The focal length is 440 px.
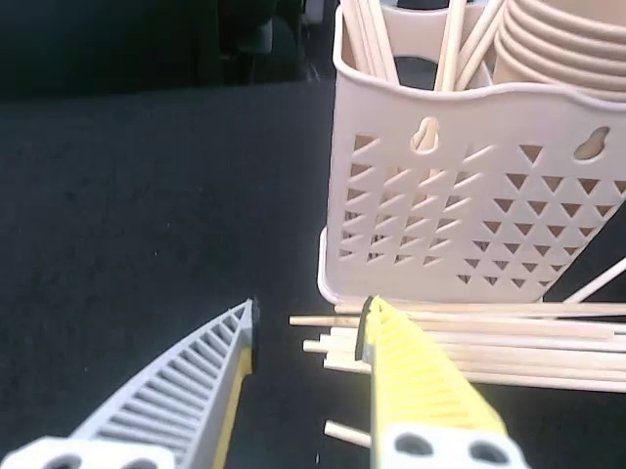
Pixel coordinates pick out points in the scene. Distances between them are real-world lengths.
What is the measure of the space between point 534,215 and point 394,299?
9.9 cm

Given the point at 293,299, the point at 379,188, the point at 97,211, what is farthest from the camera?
the point at 97,211

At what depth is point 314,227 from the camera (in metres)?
0.32

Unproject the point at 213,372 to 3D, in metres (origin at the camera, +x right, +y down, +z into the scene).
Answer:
(-0.019, 0.031, 0.097)

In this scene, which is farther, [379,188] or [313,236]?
[313,236]

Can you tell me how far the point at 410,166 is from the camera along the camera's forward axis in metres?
0.19

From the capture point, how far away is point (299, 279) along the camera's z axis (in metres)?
0.29

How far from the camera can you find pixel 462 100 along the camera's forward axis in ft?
0.53

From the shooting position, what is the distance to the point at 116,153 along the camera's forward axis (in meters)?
0.37

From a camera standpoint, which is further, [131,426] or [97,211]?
[97,211]

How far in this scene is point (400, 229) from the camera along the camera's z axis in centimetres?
22.6

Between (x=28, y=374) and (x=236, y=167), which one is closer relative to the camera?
(x=28, y=374)

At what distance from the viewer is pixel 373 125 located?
176mm

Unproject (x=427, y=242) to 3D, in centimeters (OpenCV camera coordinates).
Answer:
(6.6, 0.8, 23.2)

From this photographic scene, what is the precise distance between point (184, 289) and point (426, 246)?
0.15m

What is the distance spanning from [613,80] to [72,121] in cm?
39.9

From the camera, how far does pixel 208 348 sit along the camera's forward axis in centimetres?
10.3

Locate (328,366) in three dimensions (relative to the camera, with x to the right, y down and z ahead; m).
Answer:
(0.015, 0.079, 0.252)

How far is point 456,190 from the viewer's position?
200 millimetres

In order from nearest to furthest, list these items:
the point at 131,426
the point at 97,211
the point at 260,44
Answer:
the point at 131,426
the point at 97,211
the point at 260,44

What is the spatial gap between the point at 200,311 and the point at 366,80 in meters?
0.18

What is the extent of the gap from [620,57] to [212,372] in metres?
0.17

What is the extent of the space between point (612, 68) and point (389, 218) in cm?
10.6
